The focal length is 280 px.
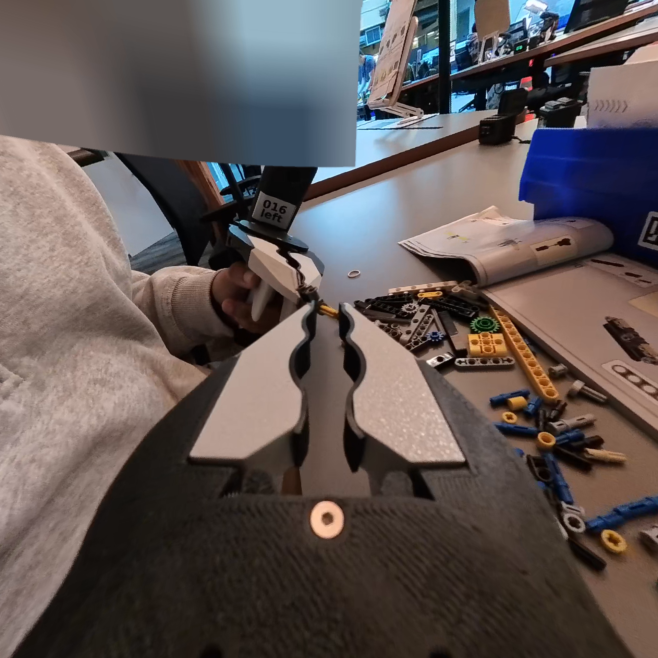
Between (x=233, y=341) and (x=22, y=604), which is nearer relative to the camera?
(x=22, y=604)

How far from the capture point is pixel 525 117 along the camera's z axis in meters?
0.727

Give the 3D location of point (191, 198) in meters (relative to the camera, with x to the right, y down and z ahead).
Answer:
(-0.582, -0.550, 1.168)

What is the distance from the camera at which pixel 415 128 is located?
1019 mm

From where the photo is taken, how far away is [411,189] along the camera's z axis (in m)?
0.572

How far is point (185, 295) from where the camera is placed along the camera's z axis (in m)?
0.307

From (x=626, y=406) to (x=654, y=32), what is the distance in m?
2.241

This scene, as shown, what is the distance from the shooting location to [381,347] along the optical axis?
0.327 feet

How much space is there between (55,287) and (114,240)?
99 mm

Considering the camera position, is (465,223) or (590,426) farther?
(465,223)

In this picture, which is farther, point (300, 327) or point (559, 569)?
point (300, 327)

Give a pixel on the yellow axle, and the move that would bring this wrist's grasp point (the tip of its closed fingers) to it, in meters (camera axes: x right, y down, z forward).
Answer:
(329, 311), offset (0.000, 0.003, 0.016)

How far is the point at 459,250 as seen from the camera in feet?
1.010

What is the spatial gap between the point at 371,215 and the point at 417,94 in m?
4.514

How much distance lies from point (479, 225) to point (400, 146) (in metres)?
0.602

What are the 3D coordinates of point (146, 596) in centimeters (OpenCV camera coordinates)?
(-2.7, 4.0, 4.1)

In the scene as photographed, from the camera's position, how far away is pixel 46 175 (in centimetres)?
20.5

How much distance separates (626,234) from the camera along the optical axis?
0.796ft
